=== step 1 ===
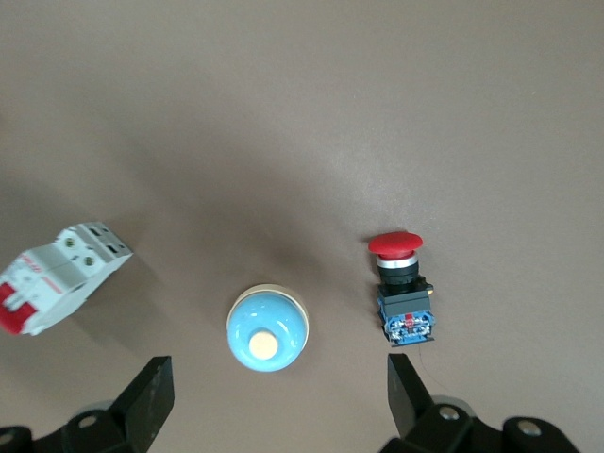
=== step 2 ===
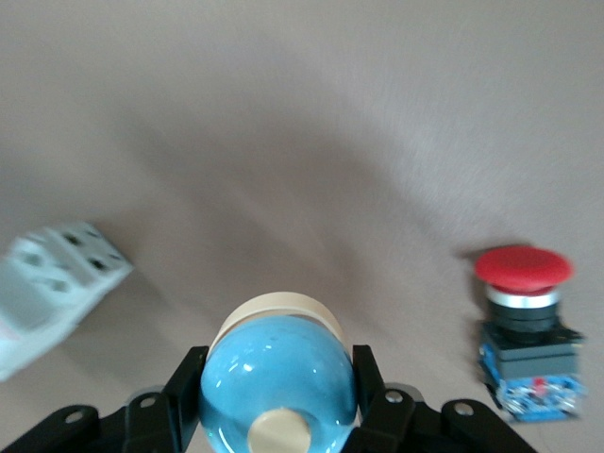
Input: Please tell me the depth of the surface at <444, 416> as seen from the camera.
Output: Roughly 10.3 cm from the viewpoint.
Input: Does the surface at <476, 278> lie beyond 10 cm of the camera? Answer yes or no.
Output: Yes
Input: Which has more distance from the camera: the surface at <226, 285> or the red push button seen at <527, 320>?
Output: It would be the surface at <226, 285>.
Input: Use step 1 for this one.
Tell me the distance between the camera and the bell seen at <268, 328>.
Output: I'd estimate 25.5 cm.
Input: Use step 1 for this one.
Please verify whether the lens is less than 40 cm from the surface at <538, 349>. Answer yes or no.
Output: Yes
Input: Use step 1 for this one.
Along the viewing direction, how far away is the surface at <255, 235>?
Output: Maybe 28.3 cm.
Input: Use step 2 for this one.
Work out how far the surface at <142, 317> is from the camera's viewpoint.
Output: The camera is 21.5 cm from the surface at <142, 317>.
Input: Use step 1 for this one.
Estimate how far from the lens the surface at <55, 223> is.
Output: It's roughly 28.5 cm from the lens.
